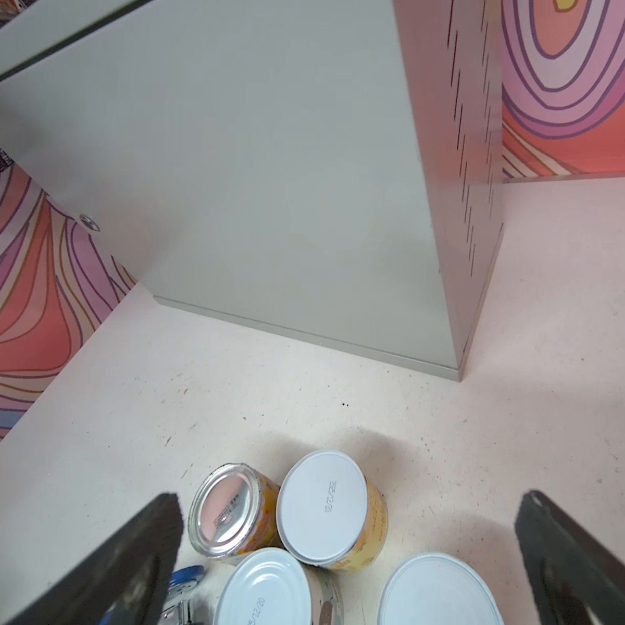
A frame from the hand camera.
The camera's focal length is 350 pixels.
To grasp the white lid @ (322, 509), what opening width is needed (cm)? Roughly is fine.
7 centimetres.
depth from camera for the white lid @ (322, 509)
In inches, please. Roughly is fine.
11 inches.
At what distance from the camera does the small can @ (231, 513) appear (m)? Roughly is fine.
0.27 metres.
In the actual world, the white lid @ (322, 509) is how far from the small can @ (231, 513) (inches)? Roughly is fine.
3 inches.
